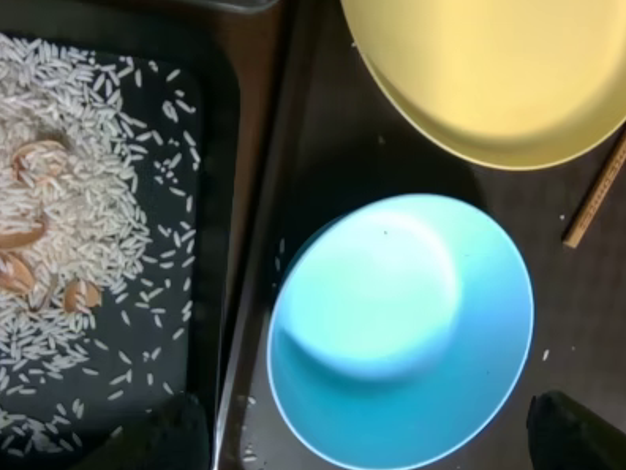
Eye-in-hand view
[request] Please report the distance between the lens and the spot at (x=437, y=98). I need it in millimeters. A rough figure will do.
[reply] 238 mm.
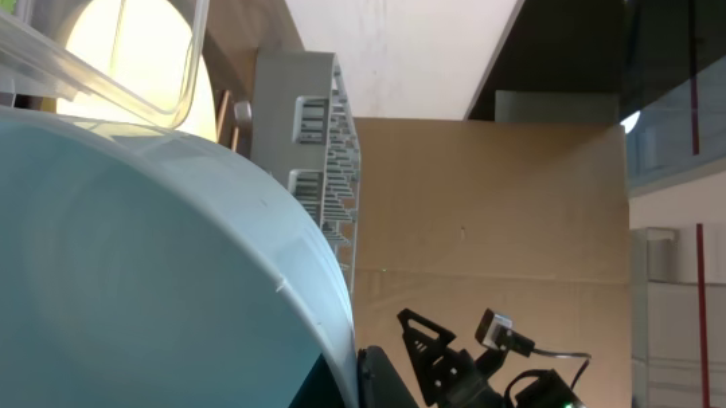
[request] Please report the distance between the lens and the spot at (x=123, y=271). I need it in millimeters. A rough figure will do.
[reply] 136 mm.
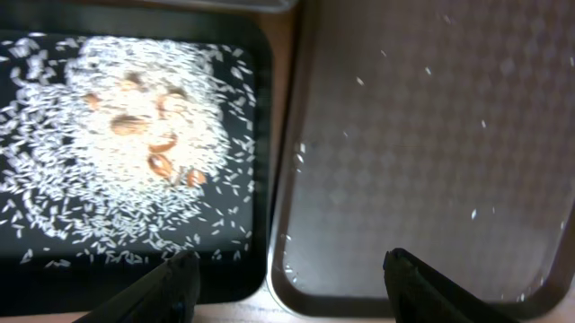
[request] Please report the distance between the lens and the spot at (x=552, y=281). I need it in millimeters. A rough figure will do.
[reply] 287 mm.
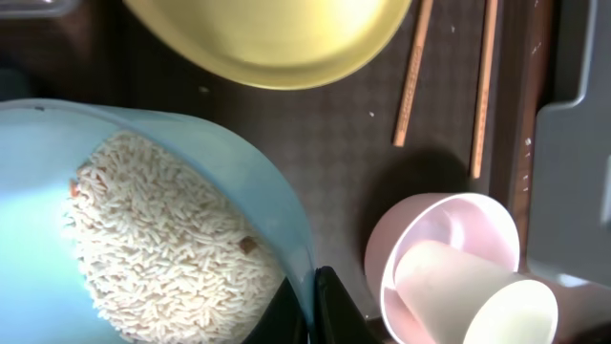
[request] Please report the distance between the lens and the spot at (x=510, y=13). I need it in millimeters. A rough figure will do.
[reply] 245 mm.
